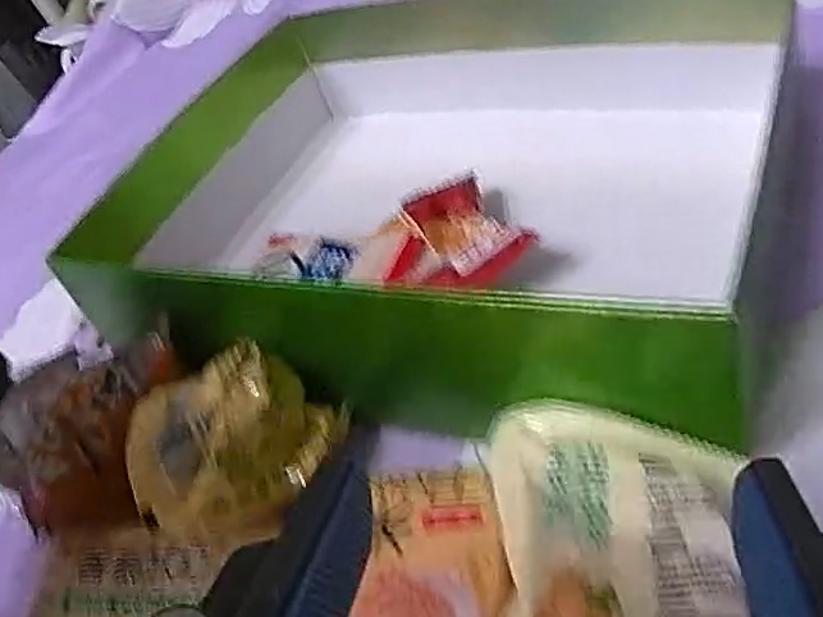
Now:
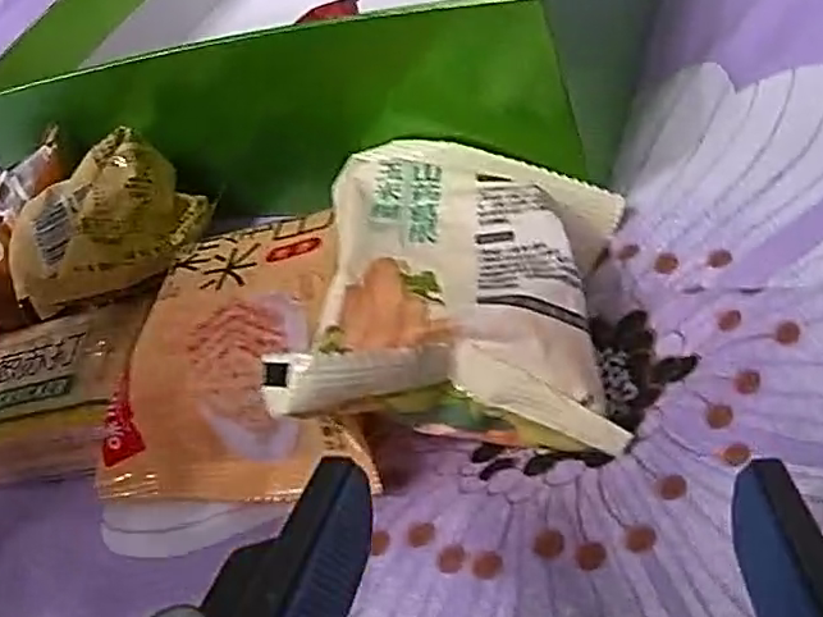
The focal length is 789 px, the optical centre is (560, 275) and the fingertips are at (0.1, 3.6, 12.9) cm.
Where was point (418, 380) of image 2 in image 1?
out of view
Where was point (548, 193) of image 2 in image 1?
[709, 482]
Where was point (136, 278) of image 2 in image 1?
[270, 509]
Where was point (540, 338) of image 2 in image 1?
out of view
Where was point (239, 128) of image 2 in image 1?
[372, 352]
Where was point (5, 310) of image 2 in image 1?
[120, 507]
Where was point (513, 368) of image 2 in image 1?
out of view
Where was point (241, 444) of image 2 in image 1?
out of view
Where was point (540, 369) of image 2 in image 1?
out of view
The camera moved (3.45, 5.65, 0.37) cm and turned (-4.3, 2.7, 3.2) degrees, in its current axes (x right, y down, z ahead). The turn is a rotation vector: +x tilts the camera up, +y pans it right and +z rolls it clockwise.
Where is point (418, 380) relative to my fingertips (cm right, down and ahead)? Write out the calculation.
Match in image 1: out of view, so can't triangulate
Estimated depth ≈ 15.6 cm
Right of the camera = (x − centre x) × depth / focal length = (418 − 560) × 15.6 / 789 = -2.8 cm
Down from the camera = (y − centre y) × depth / focal length = (380 − 275) × 15.6 / 789 = 2.1 cm
From the fingertips = (right, down, depth) − fingertips = (-2.8, 2.1, 15.6) − (0.1, 3.6, 12.9) = (-2.9, -1.5, 2.7) cm
Would the fingertips close on that exact spot? no
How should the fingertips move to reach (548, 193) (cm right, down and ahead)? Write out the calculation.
Match in image 1: (709, 482)
Lens distortion: small
Corrected for the turn = (709, 482) rotated by (4.3, -2.7, -3.2) degrees = (678, 411)
Shift in y = 411 − 193 = 218 px
Pixels from centre = 411 − 275 = 136 px
Depth = (focal length × move down − pixels from centre × move ahead) / shift = (789 × 5.65 − 136 × 0.37) / 218 = (4457.85 − 50.32) / 218 = 4407.53 / 218 = 20.2 cm
Right of the camera = (x − centre x) × depth / focal length = (548 − 560) × 20.2 / 789 = -0.3 cm
Down from the camera = (y − centre y) × depth / focal length = (193 − 275) × 20.2 / 789 = -2.1 cm
From the fingertips = (right, down, depth) − fingertips = (-0.3, -2.1, 20.2) − (0.1, 3.6, 12.9) = (-0.4, -5.7, 7.3) cm
Would the fingertips close on that exact spot? no
